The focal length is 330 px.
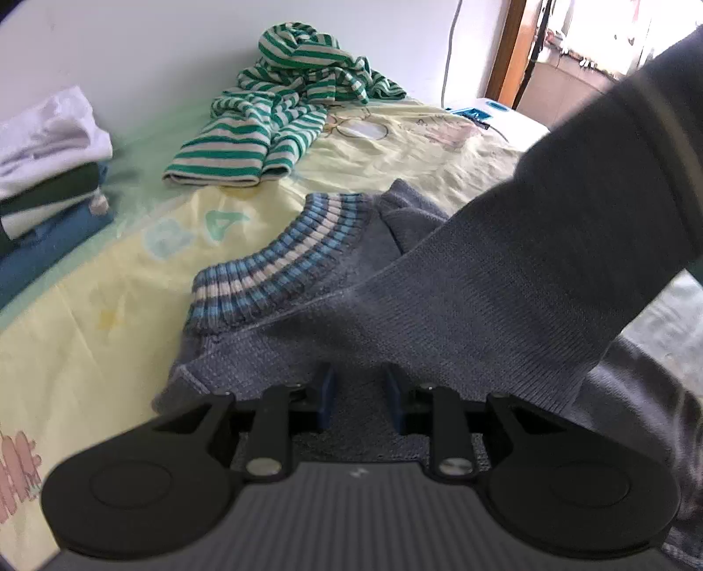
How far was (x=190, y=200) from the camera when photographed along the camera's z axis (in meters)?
0.259

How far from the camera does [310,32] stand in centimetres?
38.3

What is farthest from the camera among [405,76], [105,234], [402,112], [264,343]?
[405,76]

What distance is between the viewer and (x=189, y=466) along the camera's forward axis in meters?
0.054

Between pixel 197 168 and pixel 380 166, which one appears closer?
pixel 197 168

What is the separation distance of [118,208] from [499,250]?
0.326m

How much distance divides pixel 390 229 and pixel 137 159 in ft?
1.051

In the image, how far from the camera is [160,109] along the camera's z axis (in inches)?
13.74

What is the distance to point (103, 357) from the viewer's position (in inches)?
6.24

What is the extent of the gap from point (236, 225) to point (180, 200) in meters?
0.072

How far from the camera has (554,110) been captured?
6.276 ft

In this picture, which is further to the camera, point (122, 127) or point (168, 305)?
point (122, 127)

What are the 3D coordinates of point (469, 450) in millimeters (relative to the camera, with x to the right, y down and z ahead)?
(24, 35, 64)

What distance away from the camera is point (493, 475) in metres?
0.055

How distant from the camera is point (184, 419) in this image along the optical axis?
0.074m

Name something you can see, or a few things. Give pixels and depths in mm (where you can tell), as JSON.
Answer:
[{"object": "grey knit sweater", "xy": [439, 307]}, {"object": "crumpled green-striped garment", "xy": [281, 101], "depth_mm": 366}, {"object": "bed", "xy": [110, 316], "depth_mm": 177}]

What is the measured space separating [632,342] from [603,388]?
0.226 feet

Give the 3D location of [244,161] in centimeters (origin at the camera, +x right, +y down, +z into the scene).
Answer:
(-11.1, -12.2, 27.7)
